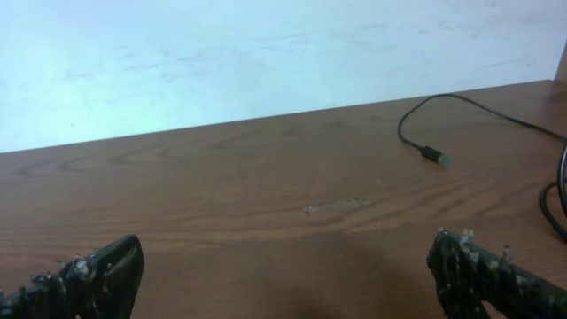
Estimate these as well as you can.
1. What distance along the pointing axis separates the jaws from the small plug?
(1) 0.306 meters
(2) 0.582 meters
1
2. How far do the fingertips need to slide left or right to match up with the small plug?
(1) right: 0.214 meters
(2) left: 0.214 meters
1
